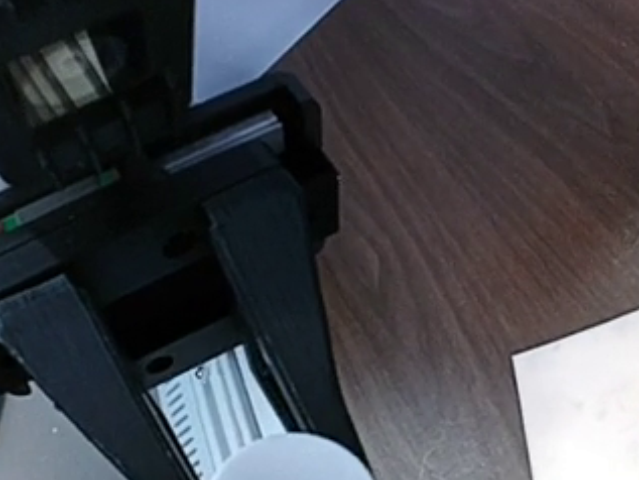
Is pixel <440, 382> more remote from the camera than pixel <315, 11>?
no

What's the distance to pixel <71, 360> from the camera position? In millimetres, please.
about 124 millimeters

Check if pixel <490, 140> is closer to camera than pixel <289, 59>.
yes

